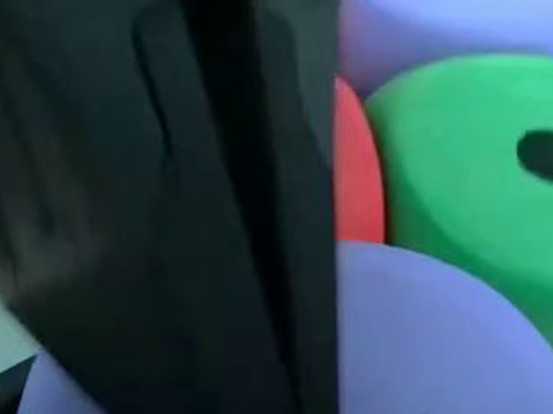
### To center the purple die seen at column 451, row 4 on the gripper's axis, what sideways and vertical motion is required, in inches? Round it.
right 2 inches; up 3 inches

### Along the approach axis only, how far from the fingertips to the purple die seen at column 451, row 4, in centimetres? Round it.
6 centimetres

